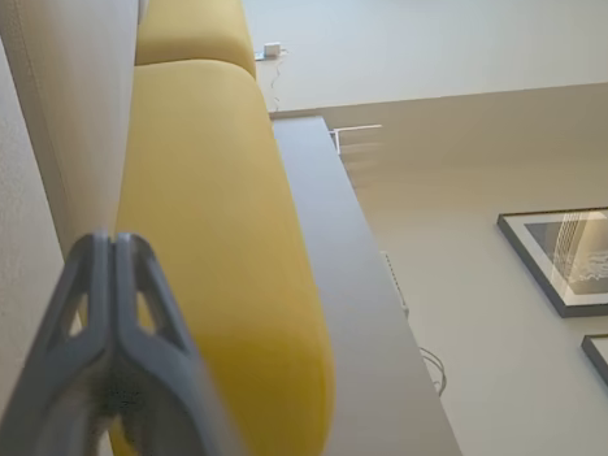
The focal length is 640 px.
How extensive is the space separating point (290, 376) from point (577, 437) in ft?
2.98

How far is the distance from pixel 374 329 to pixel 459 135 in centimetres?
116.6

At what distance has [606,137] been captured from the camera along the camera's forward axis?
2.50m

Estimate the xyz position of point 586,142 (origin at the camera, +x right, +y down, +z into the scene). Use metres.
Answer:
(0.928, -0.298, 2.503)

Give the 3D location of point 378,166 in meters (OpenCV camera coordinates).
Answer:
(0.248, -0.217, 2.400)

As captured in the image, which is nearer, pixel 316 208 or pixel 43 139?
pixel 43 139

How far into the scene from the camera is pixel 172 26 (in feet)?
6.46

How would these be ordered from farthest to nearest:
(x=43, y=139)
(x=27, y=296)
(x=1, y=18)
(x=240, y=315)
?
1. (x=240, y=315)
2. (x=43, y=139)
3. (x=1, y=18)
4. (x=27, y=296)

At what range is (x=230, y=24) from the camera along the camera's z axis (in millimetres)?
2050

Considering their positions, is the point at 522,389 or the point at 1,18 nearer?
the point at 1,18

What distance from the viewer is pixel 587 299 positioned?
6.294ft

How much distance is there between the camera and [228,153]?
1.36m

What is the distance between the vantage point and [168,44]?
1886mm

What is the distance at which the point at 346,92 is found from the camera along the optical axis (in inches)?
92.29

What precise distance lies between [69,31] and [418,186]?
1.81 m

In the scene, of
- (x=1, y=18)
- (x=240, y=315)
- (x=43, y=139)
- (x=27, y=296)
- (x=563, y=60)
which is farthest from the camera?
(x=563, y=60)

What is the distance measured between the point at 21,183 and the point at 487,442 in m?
1.40

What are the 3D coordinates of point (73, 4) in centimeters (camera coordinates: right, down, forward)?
(-27.1, -27.4, 72.4)

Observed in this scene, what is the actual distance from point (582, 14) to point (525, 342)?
1.71 metres

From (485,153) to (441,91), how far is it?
11.21 inches

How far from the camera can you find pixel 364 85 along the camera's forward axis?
7.805ft

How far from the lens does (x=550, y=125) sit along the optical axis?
8.006 ft

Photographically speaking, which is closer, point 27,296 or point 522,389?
point 27,296
